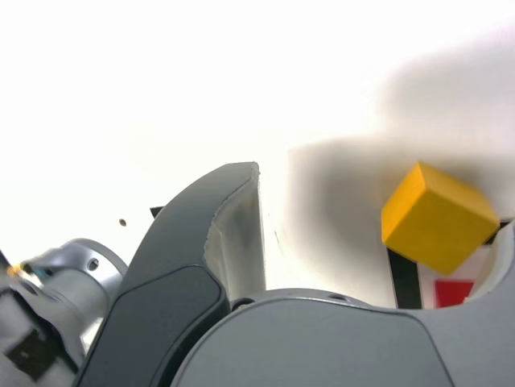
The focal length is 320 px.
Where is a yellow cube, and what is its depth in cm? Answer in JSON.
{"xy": [437, 218], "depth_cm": 15.9}
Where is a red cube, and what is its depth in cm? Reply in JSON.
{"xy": [453, 293], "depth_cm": 21.7}
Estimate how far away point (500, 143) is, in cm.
17.0
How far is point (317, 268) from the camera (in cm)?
24.8
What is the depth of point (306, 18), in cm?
17.6
